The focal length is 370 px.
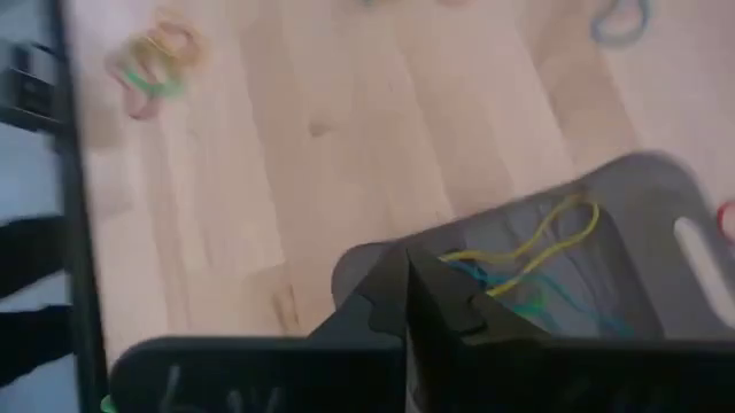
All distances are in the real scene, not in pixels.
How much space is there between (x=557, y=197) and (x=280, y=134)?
0.741ft

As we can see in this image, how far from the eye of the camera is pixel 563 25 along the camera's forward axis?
28.5 centimetres

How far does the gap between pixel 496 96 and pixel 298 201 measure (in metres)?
0.179

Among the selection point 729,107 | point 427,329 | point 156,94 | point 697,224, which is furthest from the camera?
point 156,94

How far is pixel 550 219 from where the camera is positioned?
0.265 m

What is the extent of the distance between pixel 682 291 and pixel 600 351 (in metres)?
0.248

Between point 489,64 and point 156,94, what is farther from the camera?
point 156,94

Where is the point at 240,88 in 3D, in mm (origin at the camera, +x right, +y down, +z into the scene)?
(-115, -104, 339)

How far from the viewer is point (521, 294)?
0.857ft

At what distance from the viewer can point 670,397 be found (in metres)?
0.035

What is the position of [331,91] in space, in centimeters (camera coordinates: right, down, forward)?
(-3.0, -9.6, 31.9)

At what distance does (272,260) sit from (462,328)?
10.34 inches

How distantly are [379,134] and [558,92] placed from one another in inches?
5.47

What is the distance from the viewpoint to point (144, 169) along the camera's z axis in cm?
34.9

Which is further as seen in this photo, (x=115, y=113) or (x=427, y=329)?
(x=115, y=113)

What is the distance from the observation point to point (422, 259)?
93 mm

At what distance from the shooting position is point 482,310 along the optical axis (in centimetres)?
6.7

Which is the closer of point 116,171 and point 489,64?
point 489,64

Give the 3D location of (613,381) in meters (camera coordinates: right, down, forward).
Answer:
(0.023, 0.017, 0.034)

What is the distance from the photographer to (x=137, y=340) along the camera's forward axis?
322 mm

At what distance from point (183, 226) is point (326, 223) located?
0.134 meters

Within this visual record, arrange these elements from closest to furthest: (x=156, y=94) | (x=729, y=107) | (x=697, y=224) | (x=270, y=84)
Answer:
(x=697, y=224) < (x=729, y=107) < (x=270, y=84) < (x=156, y=94)

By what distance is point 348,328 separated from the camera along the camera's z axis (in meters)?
0.060
